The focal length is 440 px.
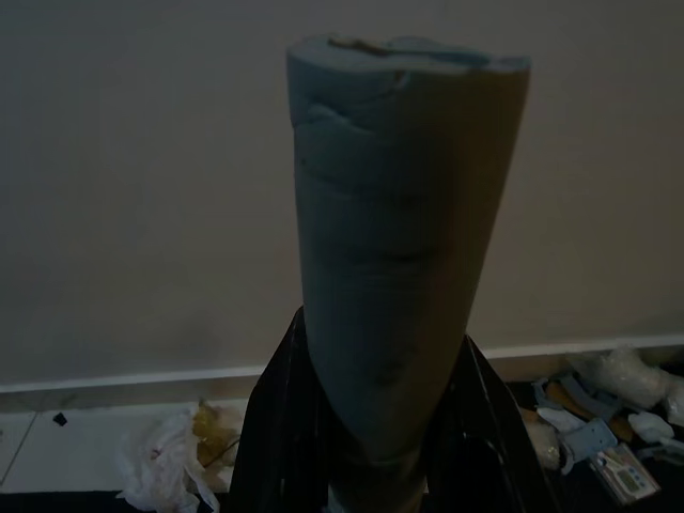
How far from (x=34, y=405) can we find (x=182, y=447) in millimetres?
330

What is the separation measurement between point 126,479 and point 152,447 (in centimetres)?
5.2

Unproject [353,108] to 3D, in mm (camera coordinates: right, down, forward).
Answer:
(1, -18, 55)

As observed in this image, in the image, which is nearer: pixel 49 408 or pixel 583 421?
pixel 583 421

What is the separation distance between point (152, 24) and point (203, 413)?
1.838 ft

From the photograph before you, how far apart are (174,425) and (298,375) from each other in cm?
69.3

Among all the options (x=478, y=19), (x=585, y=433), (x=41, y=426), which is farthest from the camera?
(x=41, y=426)

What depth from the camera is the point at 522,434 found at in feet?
0.209

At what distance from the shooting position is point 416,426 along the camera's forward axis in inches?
2.69

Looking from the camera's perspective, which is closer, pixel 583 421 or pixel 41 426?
pixel 583 421

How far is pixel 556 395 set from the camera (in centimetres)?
65.5

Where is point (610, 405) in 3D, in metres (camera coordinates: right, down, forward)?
(0.384, 0.216, 0.622)

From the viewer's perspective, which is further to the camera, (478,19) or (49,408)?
(49,408)

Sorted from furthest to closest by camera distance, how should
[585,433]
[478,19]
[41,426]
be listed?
[41,426] > [585,433] > [478,19]

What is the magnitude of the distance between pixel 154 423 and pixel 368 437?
72.6 cm

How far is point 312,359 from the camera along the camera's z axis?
6.9 cm

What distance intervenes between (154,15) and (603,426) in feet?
2.352

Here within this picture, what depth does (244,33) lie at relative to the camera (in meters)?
0.329

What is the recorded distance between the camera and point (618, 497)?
559 mm

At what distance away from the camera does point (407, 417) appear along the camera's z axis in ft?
0.217

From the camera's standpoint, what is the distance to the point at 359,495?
0.078m

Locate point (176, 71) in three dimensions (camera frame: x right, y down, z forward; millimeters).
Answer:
(-135, -149, 351)

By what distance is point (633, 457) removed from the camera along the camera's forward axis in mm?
578
